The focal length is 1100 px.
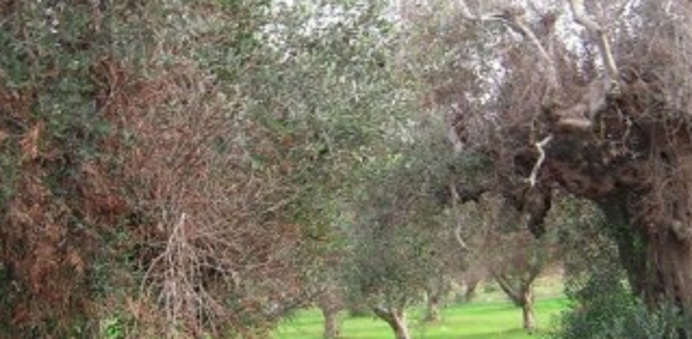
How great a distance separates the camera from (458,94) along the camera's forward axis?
1818 cm

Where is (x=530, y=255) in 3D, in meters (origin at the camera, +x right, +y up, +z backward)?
(4.78, -2.24, -28.80)

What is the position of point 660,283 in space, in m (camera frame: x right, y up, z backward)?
(5.55, -2.02, -19.71)

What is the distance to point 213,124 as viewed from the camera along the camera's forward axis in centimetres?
751

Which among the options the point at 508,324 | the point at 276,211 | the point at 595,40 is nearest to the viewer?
the point at 276,211

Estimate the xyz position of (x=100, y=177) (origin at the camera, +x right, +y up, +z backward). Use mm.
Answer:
(-1564, -47, -6919)

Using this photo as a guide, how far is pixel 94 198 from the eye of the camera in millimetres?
6981

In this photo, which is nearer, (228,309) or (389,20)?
(228,309)

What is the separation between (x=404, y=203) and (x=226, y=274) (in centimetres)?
1164

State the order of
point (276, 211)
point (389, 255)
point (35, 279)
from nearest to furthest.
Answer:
point (35, 279) < point (276, 211) < point (389, 255)

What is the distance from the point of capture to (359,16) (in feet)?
32.8

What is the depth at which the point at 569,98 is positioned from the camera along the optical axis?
17831mm

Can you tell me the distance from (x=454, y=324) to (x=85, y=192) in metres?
61.1

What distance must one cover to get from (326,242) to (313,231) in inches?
8.2

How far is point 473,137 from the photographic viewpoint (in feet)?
60.0

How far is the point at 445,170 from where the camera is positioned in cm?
1829

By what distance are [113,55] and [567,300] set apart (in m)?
16.8

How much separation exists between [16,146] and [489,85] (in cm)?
1261

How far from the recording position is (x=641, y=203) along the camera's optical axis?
62.2ft

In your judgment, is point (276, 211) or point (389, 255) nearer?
point (276, 211)

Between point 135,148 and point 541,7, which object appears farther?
point 541,7

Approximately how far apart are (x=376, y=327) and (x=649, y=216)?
54.6 meters

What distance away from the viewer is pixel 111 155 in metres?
7.03
